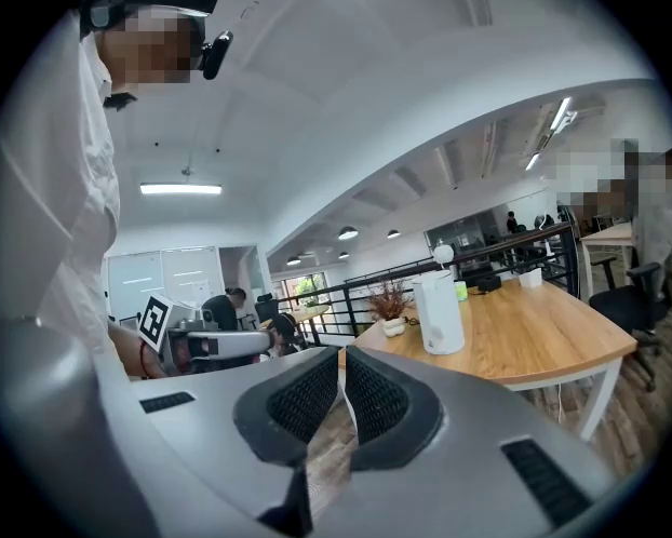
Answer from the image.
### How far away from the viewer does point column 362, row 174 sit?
Roughly 180.3 cm.

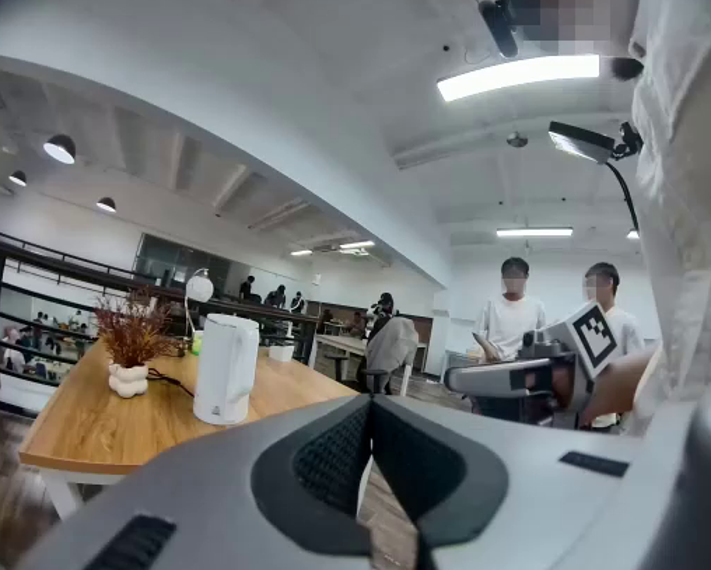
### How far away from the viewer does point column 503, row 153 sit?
Roughly 221.9 cm.

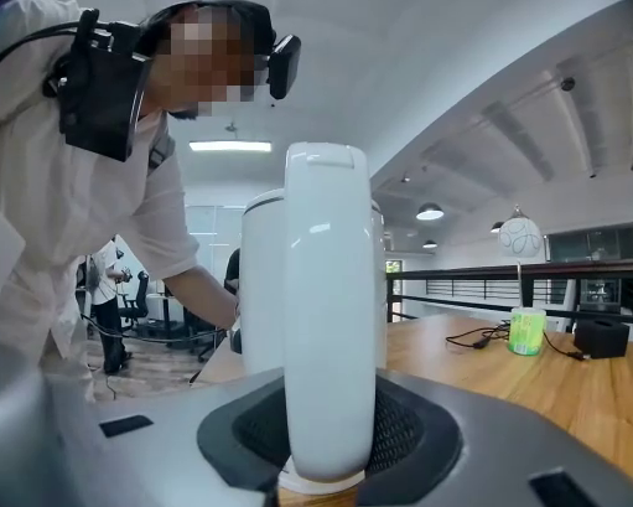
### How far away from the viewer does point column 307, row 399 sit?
Roughly 5.9 cm.

